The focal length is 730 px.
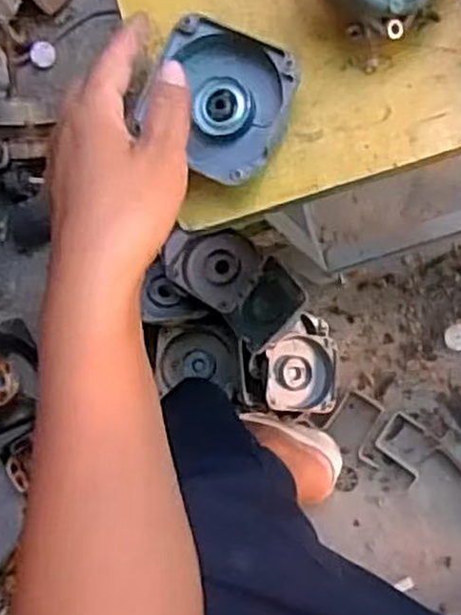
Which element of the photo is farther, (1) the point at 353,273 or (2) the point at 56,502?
(1) the point at 353,273

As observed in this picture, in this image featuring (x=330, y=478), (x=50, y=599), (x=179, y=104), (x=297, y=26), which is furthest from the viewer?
(x=330, y=478)

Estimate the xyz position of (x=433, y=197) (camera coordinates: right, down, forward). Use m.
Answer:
(0.240, -0.129, 0.842)

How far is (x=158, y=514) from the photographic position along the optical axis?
0.352 m

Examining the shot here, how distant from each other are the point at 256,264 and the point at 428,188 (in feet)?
0.809

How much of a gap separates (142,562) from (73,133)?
20.4cm

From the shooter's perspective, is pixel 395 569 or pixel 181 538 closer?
pixel 181 538

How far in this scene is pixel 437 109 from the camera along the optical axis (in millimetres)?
414

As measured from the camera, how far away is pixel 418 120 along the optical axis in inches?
16.38

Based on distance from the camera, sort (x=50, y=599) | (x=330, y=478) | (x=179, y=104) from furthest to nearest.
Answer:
(x=330, y=478) → (x=179, y=104) → (x=50, y=599)

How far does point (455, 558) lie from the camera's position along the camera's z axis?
81.1 centimetres

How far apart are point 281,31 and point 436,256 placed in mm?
448

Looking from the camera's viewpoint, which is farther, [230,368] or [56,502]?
[230,368]

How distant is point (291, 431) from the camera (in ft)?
2.704

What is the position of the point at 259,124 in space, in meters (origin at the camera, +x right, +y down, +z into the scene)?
(0.018, -0.107, 0.433)

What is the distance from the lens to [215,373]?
0.821m

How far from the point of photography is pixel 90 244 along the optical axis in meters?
0.353

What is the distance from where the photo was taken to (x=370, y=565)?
836 millimetres

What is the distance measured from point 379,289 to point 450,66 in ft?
1.499

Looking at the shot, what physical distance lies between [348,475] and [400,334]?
0.177 meters

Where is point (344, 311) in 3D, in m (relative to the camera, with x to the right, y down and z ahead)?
(0.136, 0.005, 0.862)

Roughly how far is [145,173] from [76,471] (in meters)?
0.142

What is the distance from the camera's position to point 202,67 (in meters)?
0.435
